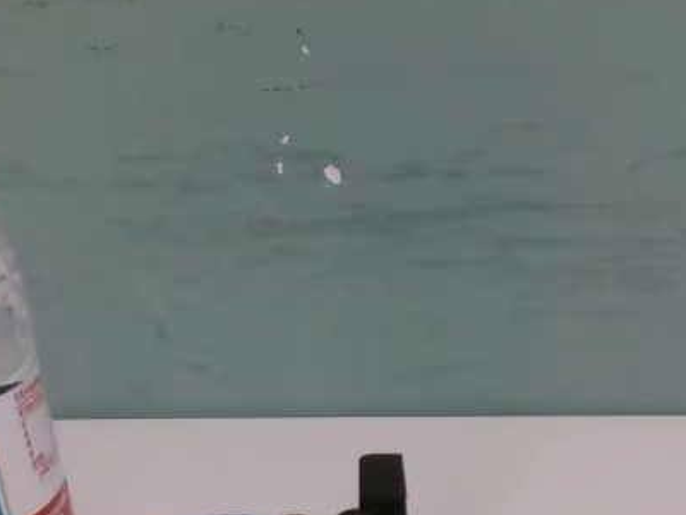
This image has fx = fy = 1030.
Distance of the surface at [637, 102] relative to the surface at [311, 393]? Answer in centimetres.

The distance is about 21.3 centimetres.

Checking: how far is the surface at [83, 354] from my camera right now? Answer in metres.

0.566 metres.

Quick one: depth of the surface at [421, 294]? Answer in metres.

That's 0.500 metres.

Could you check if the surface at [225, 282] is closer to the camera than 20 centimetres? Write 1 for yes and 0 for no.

0

